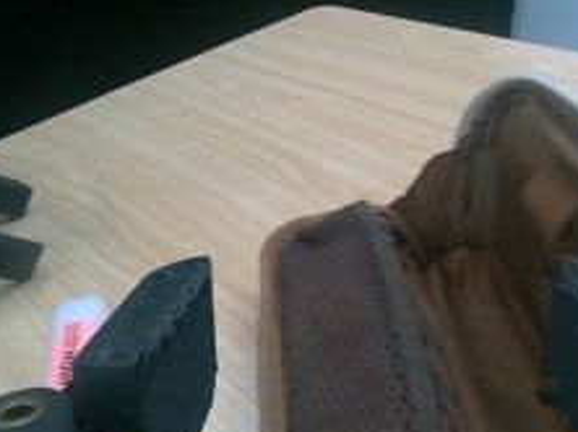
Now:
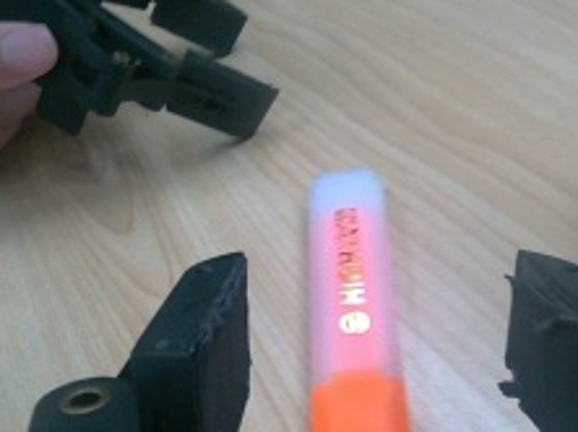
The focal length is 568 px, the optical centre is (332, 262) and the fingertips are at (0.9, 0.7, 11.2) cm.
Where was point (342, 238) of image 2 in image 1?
[67, 342]
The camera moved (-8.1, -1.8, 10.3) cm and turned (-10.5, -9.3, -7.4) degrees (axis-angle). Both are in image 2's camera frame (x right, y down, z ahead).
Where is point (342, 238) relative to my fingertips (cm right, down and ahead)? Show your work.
Same point in image 1: (67, 342)
Lens distortion: small
With the camera's turn undone = (67, 342) rotated by (10.5, 9.3, 7.4) degrees = (172, 209)
Shift in x = 172 − 342 = -170 px
Pixels from centre = 172 − 332 = -160 px
Depth = (focal length × move right − pixels from centre × move ahead) ÷ shift = (568 × (-8.1) − (-160) × 10.3) ÷ (-170) = (-4600.8 − (-1648)) ÷ (-170) = -2952.8 ÷ (-170) = 17.4 cm
Right of the camera = (x − centre x) × depth ÷ focal length = (342 − 332) × 17.4 ÷ 568 = 0.3 cm
Down from the camera = (y − centre y) × depth ÷ focal length = (238 − 262) × 17.4 ÷ 568 = -0.7 cm
From the fingertips = (right, down, depth) − fingertips = (0.3, -0.7, 17.4) − (0.9, 0.7, 11.2) = (-0.6, -1.4, 6.2) cm
Would the fingertips close on that exact spot? no
